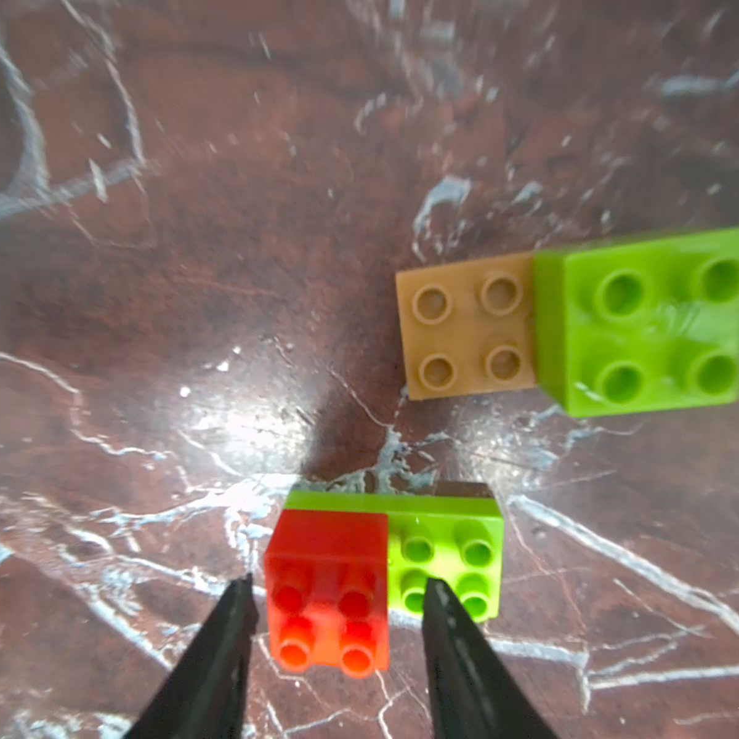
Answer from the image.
If you subtract the horizontal image position of the tan brick seen at <465, 326> from that of the red lego brick seen at <326, 589>, measured from the left edge, is the result positive?
no
Zoomed in at the top of this image and scrolling down, which of the tan brick seen at <465, 326> or the red lego brick seen at <326, 589> comes into view first?
the tan brick
If I want a cropped picture showing the tan brick seen at <465, 326> without the red lego brick seen at <326, 589>, should I cut from the left or right side?
left
